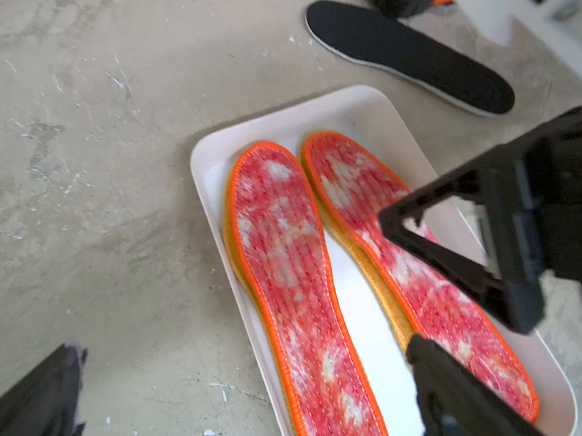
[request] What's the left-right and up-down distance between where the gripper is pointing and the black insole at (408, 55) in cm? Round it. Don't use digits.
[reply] seventeen centimetres right, three centimetres up
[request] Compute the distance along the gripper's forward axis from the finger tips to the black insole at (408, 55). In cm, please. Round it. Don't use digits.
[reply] thirty-three centimetres
